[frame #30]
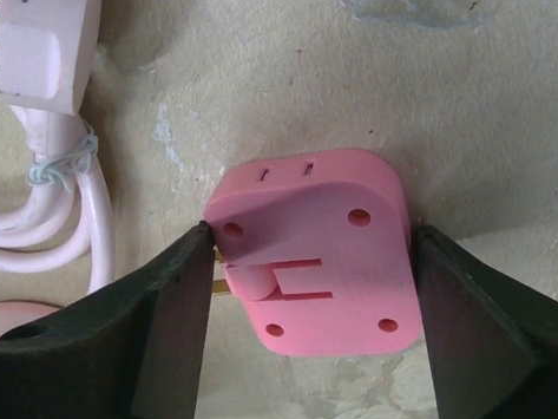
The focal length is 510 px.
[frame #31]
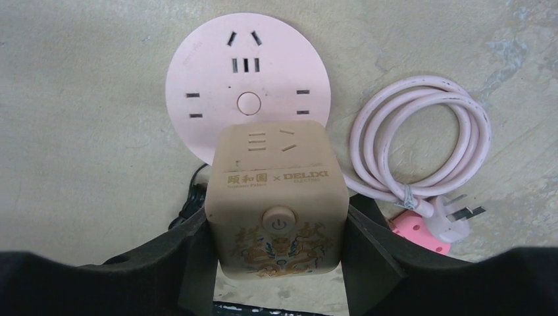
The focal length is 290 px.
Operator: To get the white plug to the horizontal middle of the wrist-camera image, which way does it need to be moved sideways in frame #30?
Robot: right
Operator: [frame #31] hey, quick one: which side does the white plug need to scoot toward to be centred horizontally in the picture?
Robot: left
